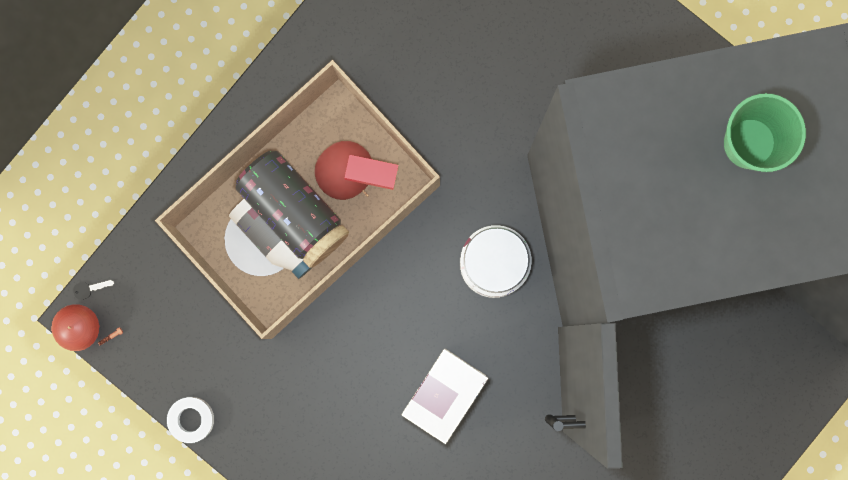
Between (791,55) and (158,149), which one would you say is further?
(158,149)

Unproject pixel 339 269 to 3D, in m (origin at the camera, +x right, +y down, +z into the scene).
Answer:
(-0.106, 0.037, 2.040)

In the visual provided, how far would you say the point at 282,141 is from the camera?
2.151 metres

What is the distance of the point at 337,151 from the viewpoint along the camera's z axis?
2078mm

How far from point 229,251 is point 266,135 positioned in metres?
0.164

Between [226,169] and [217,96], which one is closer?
[226,169]

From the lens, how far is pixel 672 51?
84.79 inches

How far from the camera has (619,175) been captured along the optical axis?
1543 mm

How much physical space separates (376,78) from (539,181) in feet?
0.930

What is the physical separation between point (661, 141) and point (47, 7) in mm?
1207

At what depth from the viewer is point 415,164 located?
7.043ft

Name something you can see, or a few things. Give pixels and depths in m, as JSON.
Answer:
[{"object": "jar", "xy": [291, 208], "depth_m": 2.027}]

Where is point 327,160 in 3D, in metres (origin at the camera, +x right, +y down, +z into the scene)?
(-0.124, -0.102, 2.078)

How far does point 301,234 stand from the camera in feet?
6.649

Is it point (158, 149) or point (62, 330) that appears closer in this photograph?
point (62, 330)

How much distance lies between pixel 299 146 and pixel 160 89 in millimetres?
726

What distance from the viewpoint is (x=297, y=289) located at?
7.019 feet

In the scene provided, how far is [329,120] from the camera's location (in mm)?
2152
